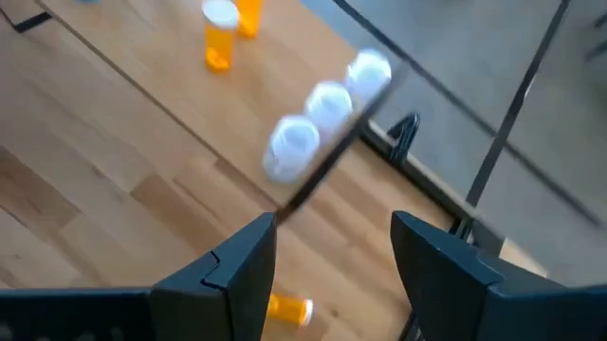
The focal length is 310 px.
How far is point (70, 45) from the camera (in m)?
0.392
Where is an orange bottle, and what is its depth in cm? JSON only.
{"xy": [251, 19], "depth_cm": 28.3}
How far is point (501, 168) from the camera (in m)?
1.733
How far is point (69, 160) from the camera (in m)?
0.349
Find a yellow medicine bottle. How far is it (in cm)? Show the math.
Position in the image: (215, 57)
Endpoints: (205, 35), (234, 35)
Span in the image = 234 − 205 = 29 px
Real span ≈ 2.3 cm
Distance = focal length × real span / span in the image = 310 × 2.3 / 29 = 24.6 cm
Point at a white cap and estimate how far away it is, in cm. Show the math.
Position in the image: (218, 18)
Endpoints: (204, 14), (238, 14)
Span in the image = 238 − 204 = 34 px
Real span ≈ 2.5 cm
Distance = focal length × real span / span in the image = 310 × 2.5 / 34 = 22.8 cm
